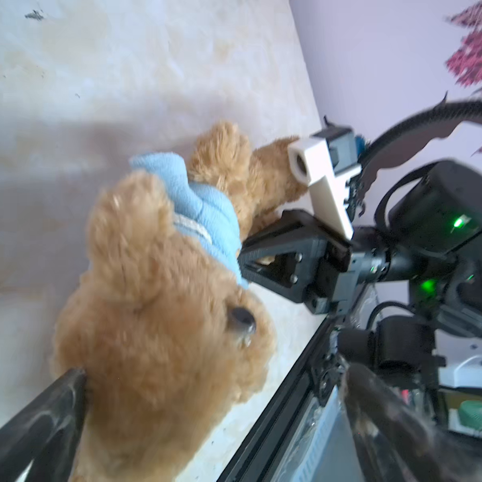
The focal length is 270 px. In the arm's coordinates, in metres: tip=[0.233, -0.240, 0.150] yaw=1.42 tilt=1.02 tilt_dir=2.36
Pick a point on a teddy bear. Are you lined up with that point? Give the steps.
Teddy bear: pixel (165, 328)
Spot straight below the gripper: (198, 382)
Offset right in the image ≈ -0.011 m
Offset up in the image ≈ 0.018 m
Image right, in the arm's axes = (cos(yaw), sin(yaw)) = (cos(1.42), sin(1.42)) = (0.150, 0.989)
Image up, in the arm's axes = (-sin(yaw), cos(yaw)) = (-0.989, 0.150)
Move = offset right × image right + offset up × image up = -0.011 × (0.150, 0.989) + 0.018 × (-0.989, 0.150) = (-0.019, -0.008) m
Target = tip + move = (0.233, -0.240) + (-0.019, -0.008) = (0.214, -0.248) m
Distance to move = √((-0.019)² + (-0.008)²) = 0.021 m
Lined up (within 0.02 m)? 0.021 ≥ 0.02, so no
